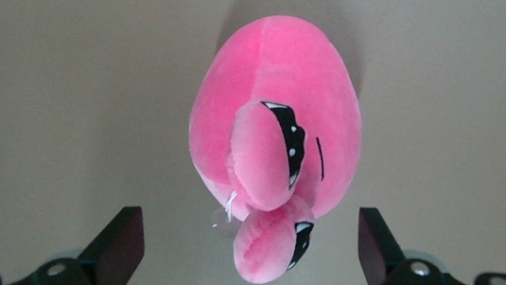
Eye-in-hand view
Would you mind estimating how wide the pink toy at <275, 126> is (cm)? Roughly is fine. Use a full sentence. The physical width of the pink toy at <275, 126> comes out to 13 centimetres.
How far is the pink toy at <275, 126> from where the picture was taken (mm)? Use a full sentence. The range from the camera to the pink toy at <275, 126> is 200 millimetres.
